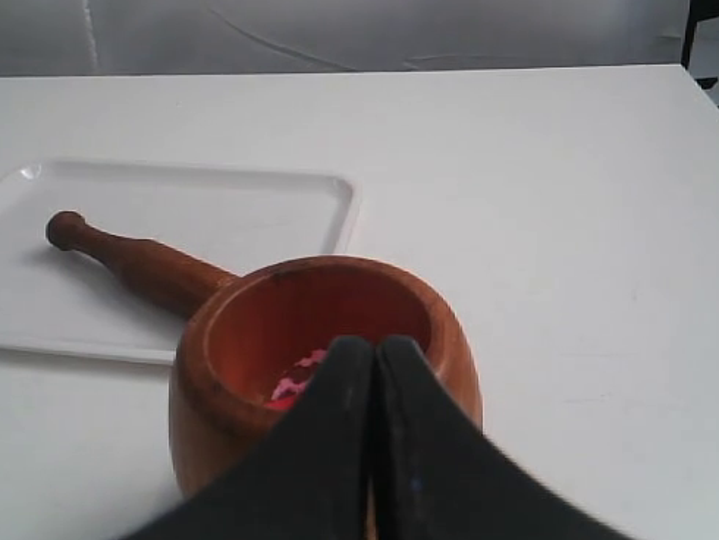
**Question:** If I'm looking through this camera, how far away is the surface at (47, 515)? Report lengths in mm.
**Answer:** 312 millimetres

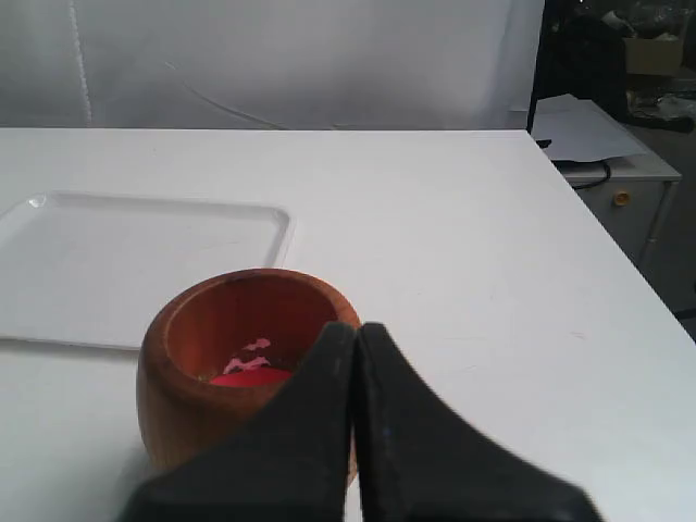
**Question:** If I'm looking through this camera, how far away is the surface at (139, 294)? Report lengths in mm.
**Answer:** 414 millimetres

